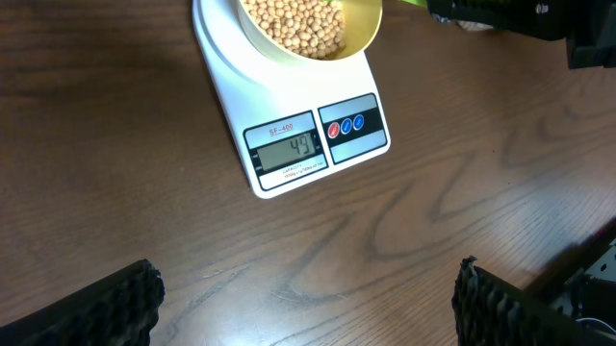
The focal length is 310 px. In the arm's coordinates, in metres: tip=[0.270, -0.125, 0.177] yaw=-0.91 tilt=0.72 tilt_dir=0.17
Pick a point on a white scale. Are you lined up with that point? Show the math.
White scale: pixel (304, 111)
Going straight down, the gripper lands at: (224, 244)
Offset right in the picture ≈ 0.061 m
Offset up in the picture ≈ 0.120 m
Picture right, in the arm's axes = (cos(yaw), sin(yaw)) = (cos(-0.91), sin(-0.91)) = (0.614, -0.790)
Picture up, in the arm's axes = (-sin(yaw), cos(yaw)) = (0.790, 0.614)
Move = offset right × picture right + offset up × picture up = 0.061 × (0.614, -0.790) + 0.120 × (0.790, 0.614) = (0.132, 0.025) m
New position = tip + move = (0.270, -0.125) + (0.132, 0.025) = (0.402, -0.100) m
Distance to move = √(0.132² + 0.025²) = 0.134 m
Lined up (within 0.02 m)? 0.134 ≥ 0.02, so no
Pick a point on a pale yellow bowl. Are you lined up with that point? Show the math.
Pale yellow bowl: pixel (360, 30)
Going straight down, the gripper lands at: (224, 244)
Offset right in the picture ≈ 0.090 m
Offset up in the picture ≈ 0.178 m
Picture right, in the arm's axes = (cos(yaw), sin(yaw)) = (cos(-0.91), sin(-0.91)) = (0.614, -0.790)
Picture up, in the arm's axes = (-sin(yaw), cos(yaw)) = (0.790, 0.614)
Move = offset right × picture right + offset up × picture up = 0.090 × (0.614, -0.790) + 0.178 × (0.790, 0.614) = (0.196, 0.038) m
New position = tip + move = (0.270, -0.125) + (0.196, 0.038) = (0.466, -0.087) m
Distance to move = √(0.196² + 0.038²) = 0.200 m
Lined up (within 0.02 m)? 0.200 ≥ 0.02, so no
